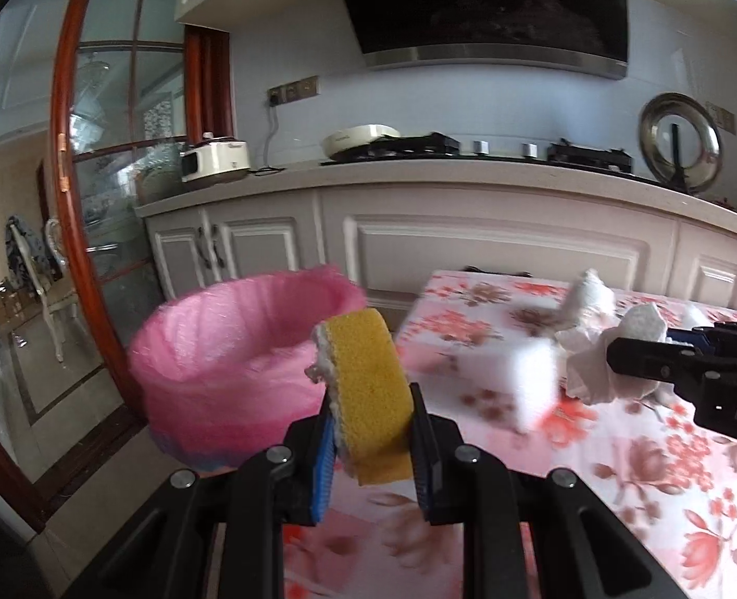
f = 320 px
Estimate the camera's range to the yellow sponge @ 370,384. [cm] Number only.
10.7
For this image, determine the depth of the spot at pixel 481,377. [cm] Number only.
27.3
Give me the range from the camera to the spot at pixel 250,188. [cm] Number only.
69.2
